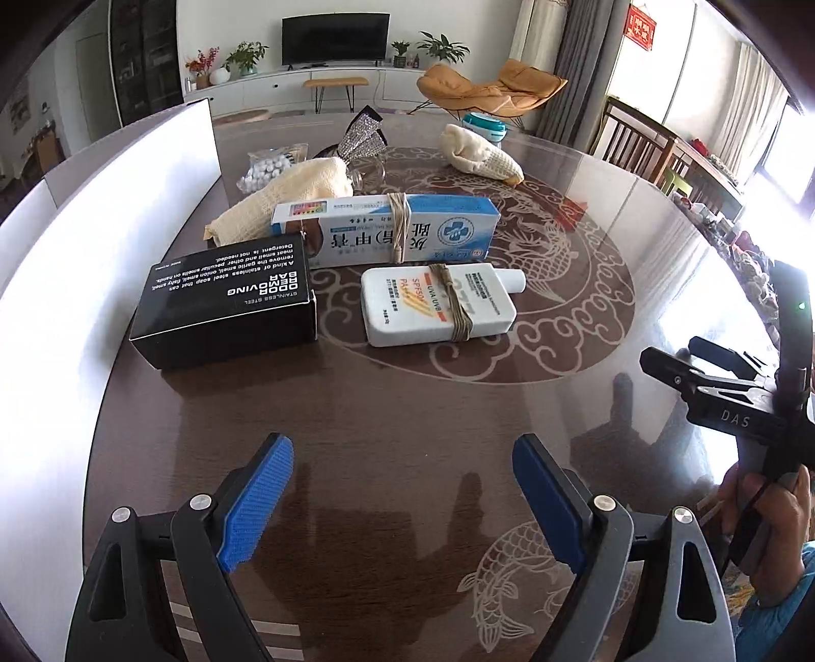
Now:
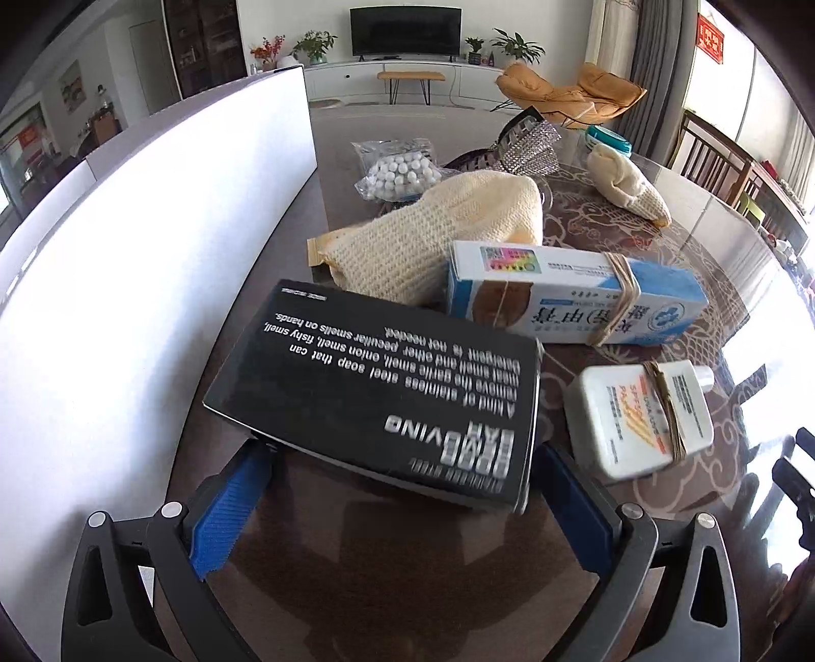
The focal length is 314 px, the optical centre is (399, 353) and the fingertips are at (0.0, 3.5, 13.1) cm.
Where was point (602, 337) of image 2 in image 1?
[397, 254]
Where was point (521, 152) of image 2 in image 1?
[352, 141]
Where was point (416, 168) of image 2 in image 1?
[279, 166]
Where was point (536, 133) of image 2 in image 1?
[362, 125]
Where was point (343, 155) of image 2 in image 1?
[242, 164]
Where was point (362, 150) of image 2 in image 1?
[254, 158]
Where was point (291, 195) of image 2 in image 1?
[198, 198]
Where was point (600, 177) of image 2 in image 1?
[446, 151]
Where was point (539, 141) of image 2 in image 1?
[364, 131]
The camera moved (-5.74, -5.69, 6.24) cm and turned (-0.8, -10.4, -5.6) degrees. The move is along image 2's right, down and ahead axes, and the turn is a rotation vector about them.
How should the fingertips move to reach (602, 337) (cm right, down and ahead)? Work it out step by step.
Match in image 1: (397, 254)
Lens distortion: too large to triangulate
Depth ≈ 12.6 cm
Right of the camera ≈ 9.7 cm
Down from the camera ≈ -0.8 cm
Offset = (right, down, depth) − fingertips = (9.7, -0.8, 12.6) − (0.0, 3.5, 13.1) = (9.7, -4.3, -0.5) cm
Between the fingers? no
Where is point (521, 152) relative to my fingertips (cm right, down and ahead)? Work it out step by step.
Match in image 1: (352, 141)
Lens distortion: too large to triangulate
Depth ≈ 15.5 cm
Right of the camera ≈ 7.6 cm
Down from the camera ≈ -12.6 cm
Offset = (right, down, depth) − fingertips = (7.6, -12.6, 15.5) − (0.0, 3.5, 13.1) = (7.6, -16.1, 2.4) cm
Between the fingers? no
